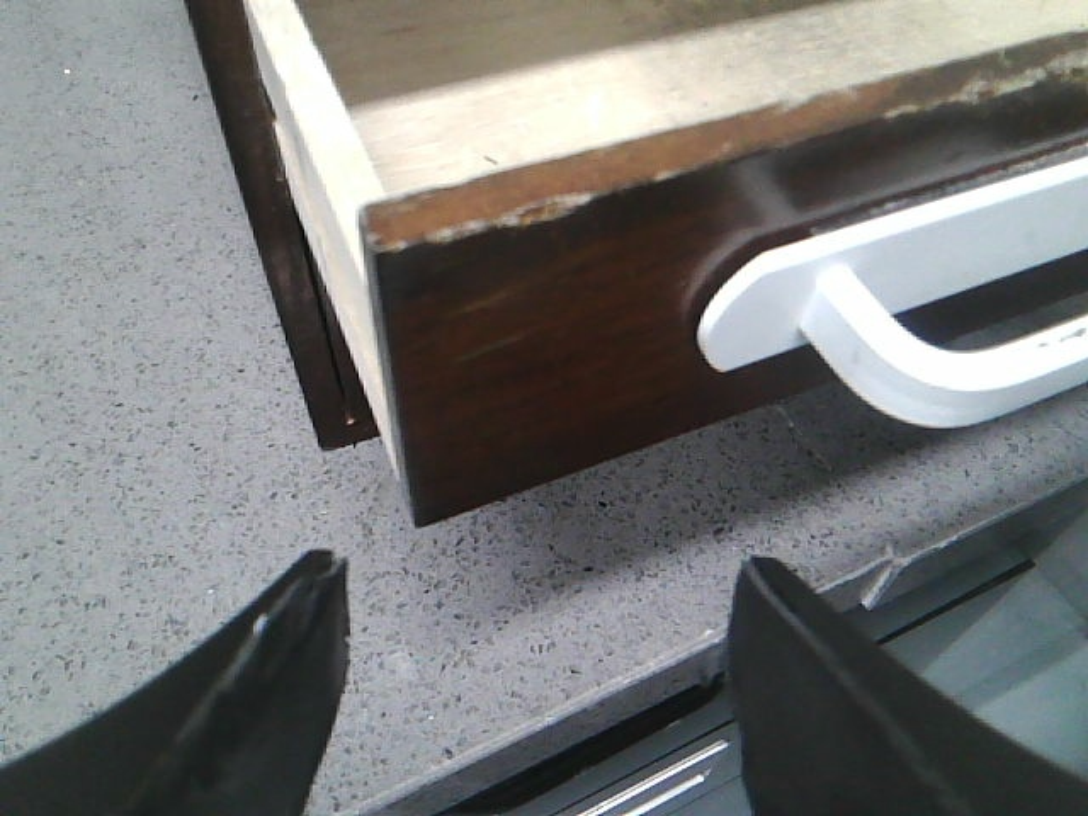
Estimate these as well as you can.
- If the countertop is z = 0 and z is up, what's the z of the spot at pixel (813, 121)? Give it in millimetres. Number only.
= 192
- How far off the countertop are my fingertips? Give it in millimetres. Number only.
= 154
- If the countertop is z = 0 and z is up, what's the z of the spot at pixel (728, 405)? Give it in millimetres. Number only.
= 124
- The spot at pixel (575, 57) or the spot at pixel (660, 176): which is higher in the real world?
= spot at pixel (660, 176)
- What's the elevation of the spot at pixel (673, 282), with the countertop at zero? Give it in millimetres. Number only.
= 168
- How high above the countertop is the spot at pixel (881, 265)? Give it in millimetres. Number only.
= 161
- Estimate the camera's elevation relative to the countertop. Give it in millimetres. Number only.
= 265
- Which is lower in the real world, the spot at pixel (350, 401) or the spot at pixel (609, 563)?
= spot at pixel (609, 563)
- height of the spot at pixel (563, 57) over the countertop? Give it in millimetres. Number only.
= 109
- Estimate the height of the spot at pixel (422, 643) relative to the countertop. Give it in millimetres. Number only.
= 0
